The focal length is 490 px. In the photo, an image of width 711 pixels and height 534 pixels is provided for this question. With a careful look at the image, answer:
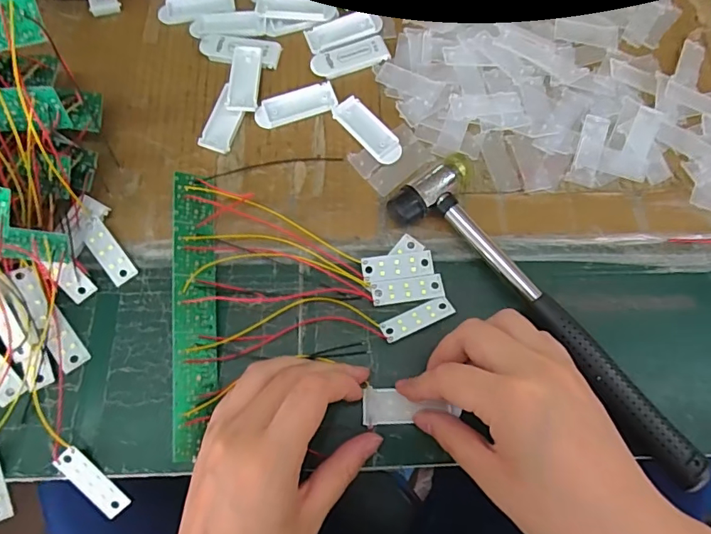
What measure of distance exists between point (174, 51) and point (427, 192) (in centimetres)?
21.9

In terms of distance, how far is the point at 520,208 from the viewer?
1.076ft

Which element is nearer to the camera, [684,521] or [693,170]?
[684,521]

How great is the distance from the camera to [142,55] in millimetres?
363

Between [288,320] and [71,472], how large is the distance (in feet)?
0.48

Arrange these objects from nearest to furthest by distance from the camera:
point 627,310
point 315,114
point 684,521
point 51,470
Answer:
point 684,521 < point 51,470 < point 627,310 < point 315,114

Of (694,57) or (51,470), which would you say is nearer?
(51,470)

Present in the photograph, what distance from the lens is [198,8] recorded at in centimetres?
37.5

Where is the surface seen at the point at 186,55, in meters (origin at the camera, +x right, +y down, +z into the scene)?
(-0.124, -0.155, 0.361)

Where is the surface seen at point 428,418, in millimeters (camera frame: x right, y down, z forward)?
(41, 84, 270)

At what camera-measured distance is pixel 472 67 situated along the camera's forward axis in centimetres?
34.7

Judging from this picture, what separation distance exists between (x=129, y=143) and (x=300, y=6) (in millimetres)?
160

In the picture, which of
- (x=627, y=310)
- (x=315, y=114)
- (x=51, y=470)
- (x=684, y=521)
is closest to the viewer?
(x=684, y=521)

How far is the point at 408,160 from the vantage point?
1.106ft

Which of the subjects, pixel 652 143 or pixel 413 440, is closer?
pixel 413 440

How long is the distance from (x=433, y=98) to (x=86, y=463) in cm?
31.3

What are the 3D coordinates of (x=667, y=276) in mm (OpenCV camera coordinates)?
(205, 6, 315)

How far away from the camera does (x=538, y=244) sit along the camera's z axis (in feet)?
1.06

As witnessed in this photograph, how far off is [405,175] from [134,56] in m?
0.22

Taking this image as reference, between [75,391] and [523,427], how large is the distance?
0.830ft

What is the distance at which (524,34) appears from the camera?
35.0 centimetres

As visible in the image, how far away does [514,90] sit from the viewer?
343 millimetres

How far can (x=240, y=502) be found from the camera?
218 mm
